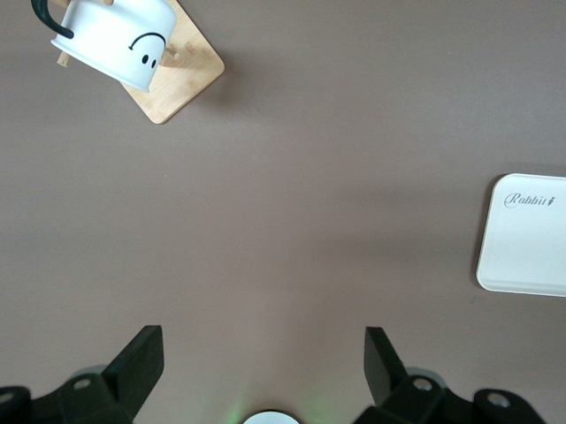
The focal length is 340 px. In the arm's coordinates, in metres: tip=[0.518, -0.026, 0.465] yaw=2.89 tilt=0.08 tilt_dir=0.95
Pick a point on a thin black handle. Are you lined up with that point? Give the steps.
Thin black handle: pixel (65, 31)
Going straight down, the gripper lands at: (287, 207)
Error right in the image ≈ -0.187 m
Error up in the image ≈ 0.204 m
Image right, in the arm's axes = (cos(yaw), sin(yaw)) = (cos(2.89), sin(2.89)) = (-0.969, 0.249)
Image up, in the arm's axes = (-sin(yaw), cos(yaw)) = (-0.249, -0.969)
Move = error right × image right + error up × image up = -0.187 × (-0.969, 0.249) + 0.204 × (-0.249, -0.969) = (0.130, -0.244) m
Target = tip + move = (0.518, -0.026) + (0.130, -0.244) = (0.648, -0.270) m
Length of the move = √(0.130² + (-0.244)²) = 0.276 m
Lined up (within 0.02 m)? 0.276 ≥ 0.02, so no
